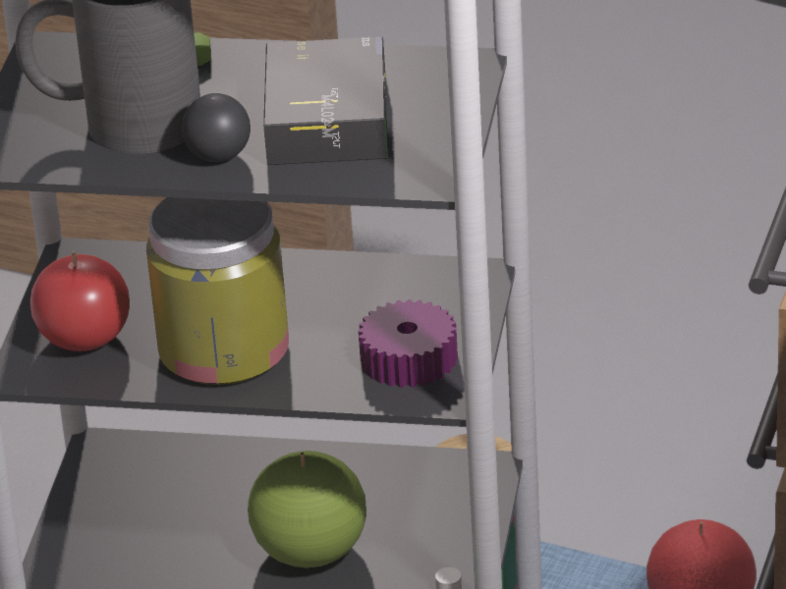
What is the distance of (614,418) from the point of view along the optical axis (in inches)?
152.80

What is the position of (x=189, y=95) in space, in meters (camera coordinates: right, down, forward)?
(-0.119, -0.116, 1.895)

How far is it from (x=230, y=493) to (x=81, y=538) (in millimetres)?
103

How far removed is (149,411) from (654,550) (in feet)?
5.84

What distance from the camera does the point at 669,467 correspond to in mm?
3799

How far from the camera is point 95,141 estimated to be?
1.91m

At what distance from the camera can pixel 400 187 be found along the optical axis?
6.083ft

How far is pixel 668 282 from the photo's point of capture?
13.465ft

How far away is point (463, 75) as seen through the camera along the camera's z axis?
177.9 cm

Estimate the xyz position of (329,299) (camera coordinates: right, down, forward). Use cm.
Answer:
(-4.0, 0.3, 203.7)

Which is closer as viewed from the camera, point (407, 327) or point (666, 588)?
point (407, 327)

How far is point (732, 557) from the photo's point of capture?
7.237ft

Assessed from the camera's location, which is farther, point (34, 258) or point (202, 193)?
point (34, 258)

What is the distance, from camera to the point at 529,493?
216.1 cm

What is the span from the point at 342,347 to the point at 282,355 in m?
0.04

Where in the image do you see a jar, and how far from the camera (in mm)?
(217, 289), 1922 mm

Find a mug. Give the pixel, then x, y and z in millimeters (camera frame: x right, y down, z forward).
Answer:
(124, 68), at (-154, -130, 1865)

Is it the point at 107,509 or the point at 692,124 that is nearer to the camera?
the point at 107,509

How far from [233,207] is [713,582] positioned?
47.1cm
